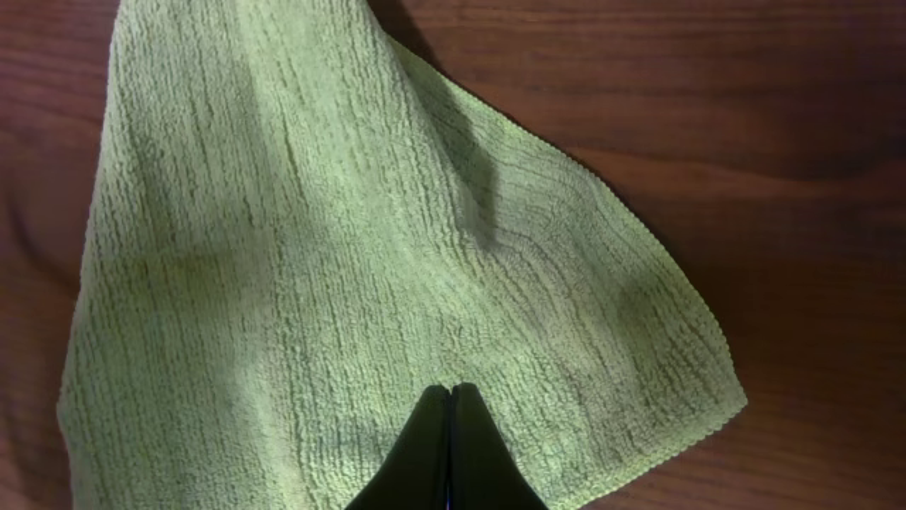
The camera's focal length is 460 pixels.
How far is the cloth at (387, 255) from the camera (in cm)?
19.5
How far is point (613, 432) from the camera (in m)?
0.163
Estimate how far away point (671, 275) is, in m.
0.169
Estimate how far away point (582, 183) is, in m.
0.183
